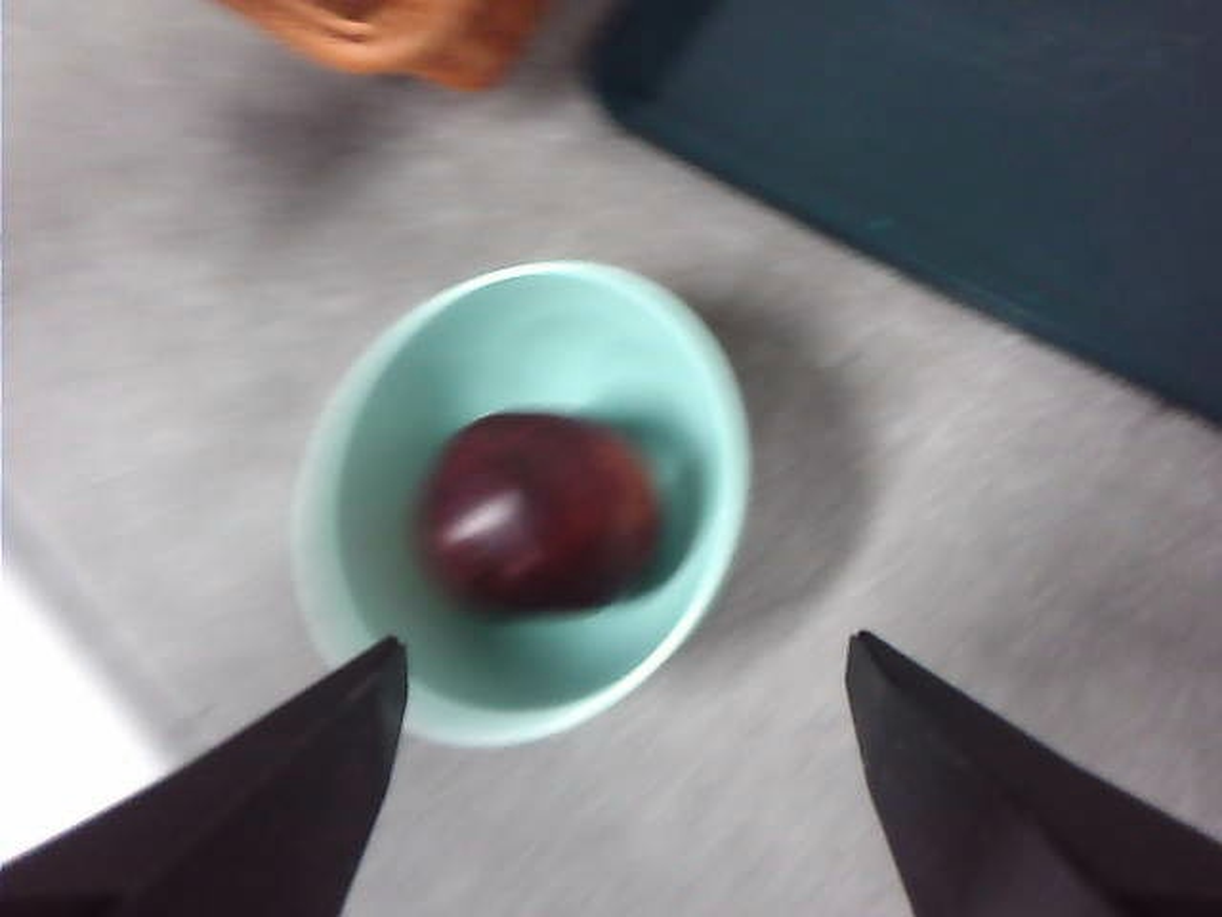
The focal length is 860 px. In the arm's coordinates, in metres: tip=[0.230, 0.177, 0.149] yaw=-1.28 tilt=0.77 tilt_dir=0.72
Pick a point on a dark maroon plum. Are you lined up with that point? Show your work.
Dark maroon plum: pixel (537, 520)
Going straight down, the gripper lands at: (800, 700)
Gap right in the image ≈ -0.052 m
Gap up in the image ≈ 0.040 m
Image right, in the arm's axes = (cos(yaw), sin(yaw)) = (cos(-1.28), sin(-1.28)) = (0.287, -0.958)
Image up, in the arm's axes = (-sin(yaw), cos(yaw)) = (0.958, 0.287)
Move = gap right × image right + gap up × image up = -0.052 × (0.287, -0.958) + 0.040 × (0.958, 0.287) = (0.023, 0.061) m
New position = tip + move = (0.230, 0.177) + (0.023, 0.061) = (0.253, 0.238) m
Length of the move = √(0.023² + 0.061²) = 0.065 m
Lined up (within 0.02 m)? 0.065 ≥ 0.02, so no
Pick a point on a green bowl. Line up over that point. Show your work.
Green bowl: pixel (579, 339)
Going straight down, the gripper lands at: (800, 700)
Gap right in the image ≈ -0.052 m
Gap up in the image ≈ 0.100 m
Image right, in the arm's axes = (cos(yaw), sin(yaw)) = (cos(-1.28), sin(-1.28)) = (0.287, -0.958)
Image up, in the arm's axes = (-sin(yaw), cos(yaw)) = (0.958, 0.287)
Move = gap right × image right + gap up × image up = -0.052 × (0.287, -0.958) + 0.100 × (0.958, 0.287) = (0.081, 0.079) m
New position = tip + move = (0.230, 0.177) + (0.081, 0.079) = (0.311, 0.256) m
Length of the move = √(0.081² + 0.079²) = 0.113 m
Lined up to begin with (within 0.02 m)? 0.113 ≥ 0.02, so no
